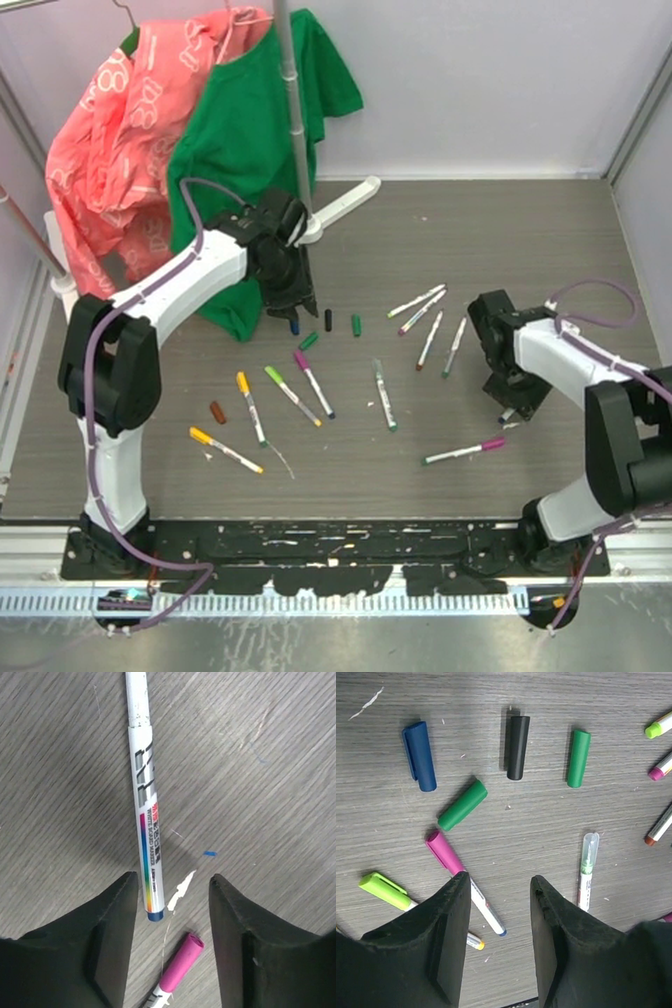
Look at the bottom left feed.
- How far in front of the end effector tip, along its axis, is the white pen near (145, 797)?
[a] 4.2 centimetres
[b] 2.1 centimetres
- [b]
- Is the white pen near (145, 797) on the gripper's right or left side?
[a] left
[b] right
- [a]
